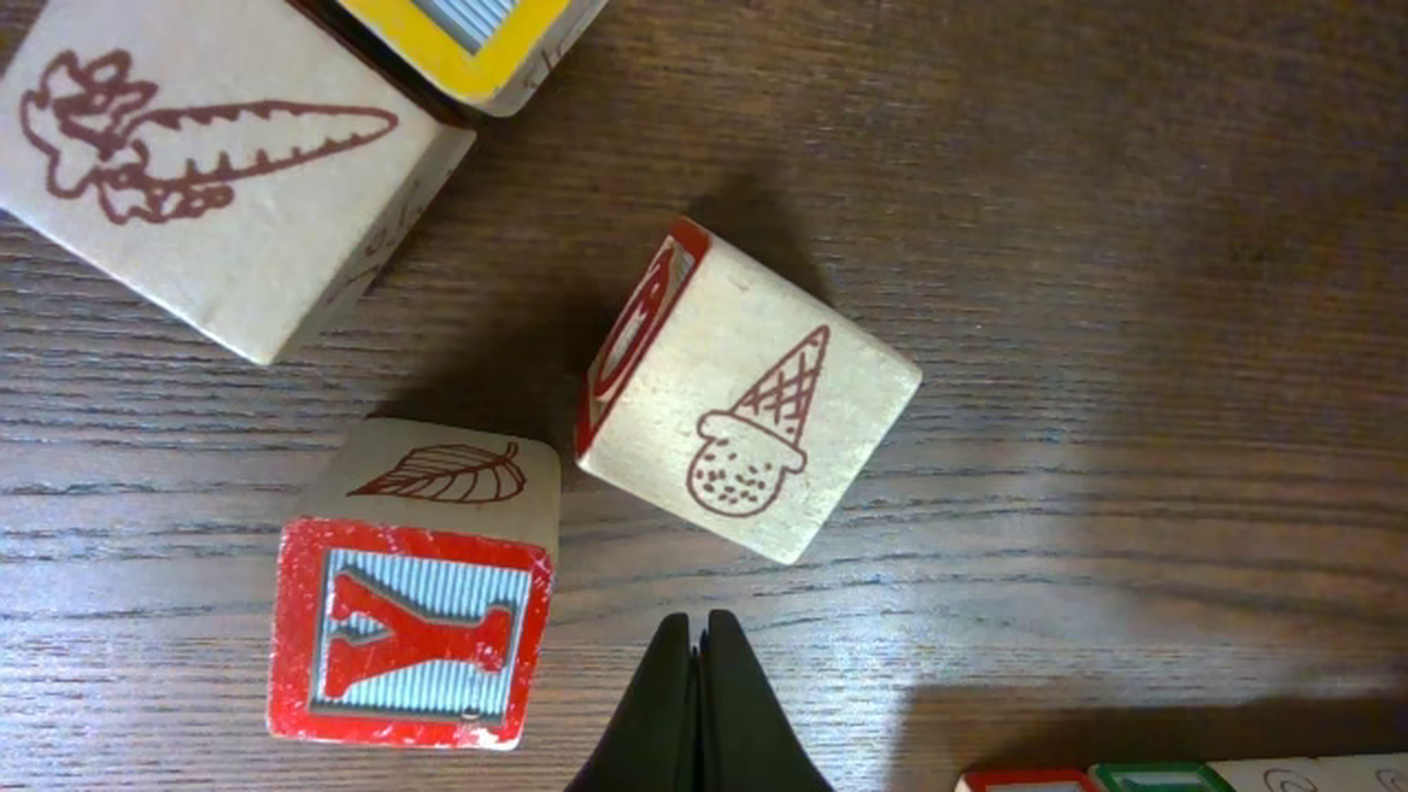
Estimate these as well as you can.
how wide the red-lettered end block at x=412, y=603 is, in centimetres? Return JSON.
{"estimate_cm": 3}
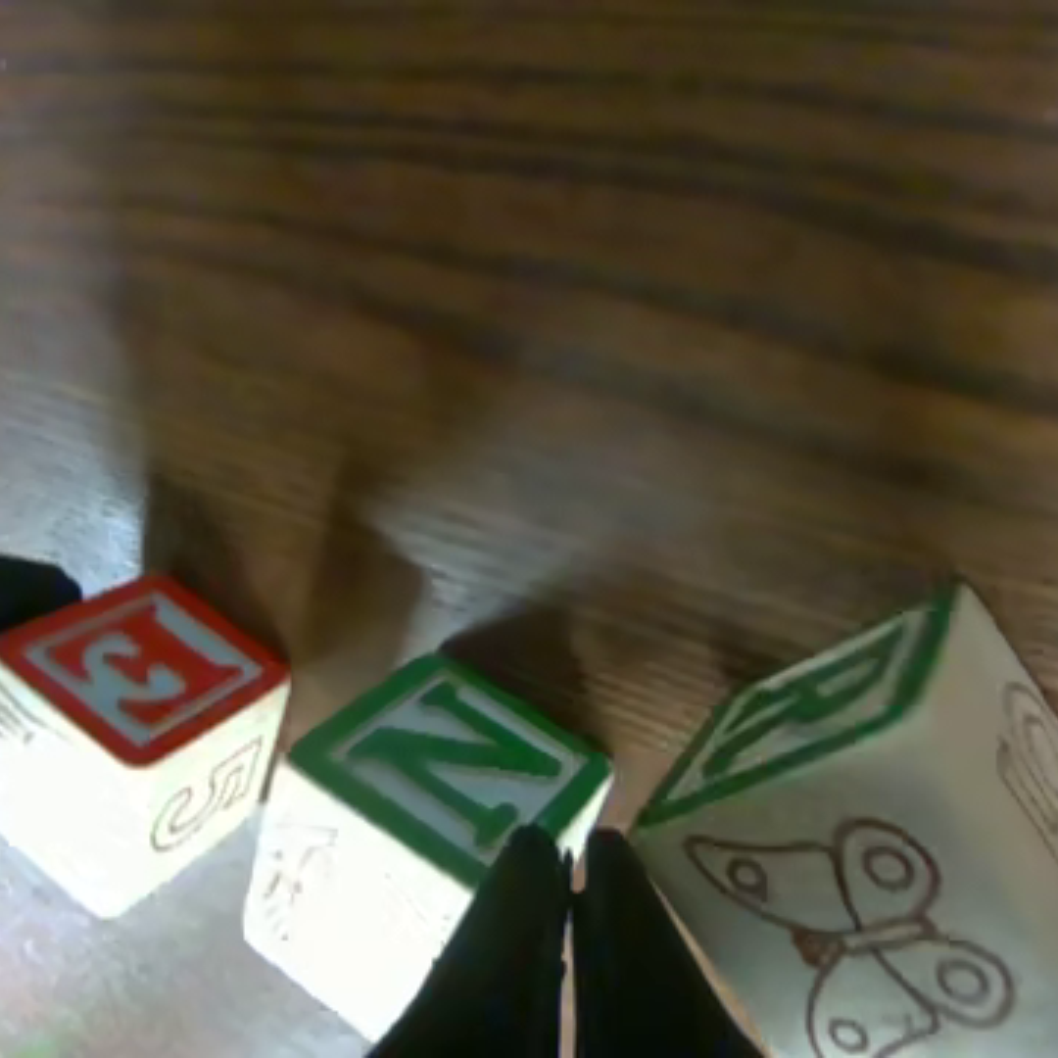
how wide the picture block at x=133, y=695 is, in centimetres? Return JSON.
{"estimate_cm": 4}
